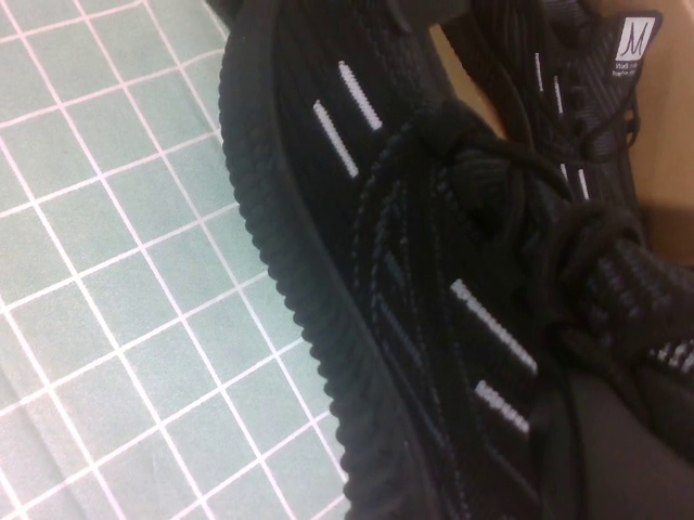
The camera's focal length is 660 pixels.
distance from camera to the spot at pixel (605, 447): 8.4 centimetres
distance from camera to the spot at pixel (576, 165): 47.3 centimetres
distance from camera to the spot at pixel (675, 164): 51.5 centimetres
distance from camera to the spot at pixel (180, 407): 39.0 centimetres
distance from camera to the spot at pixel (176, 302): 40.3 centimetres
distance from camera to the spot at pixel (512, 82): 46.6 centimetres
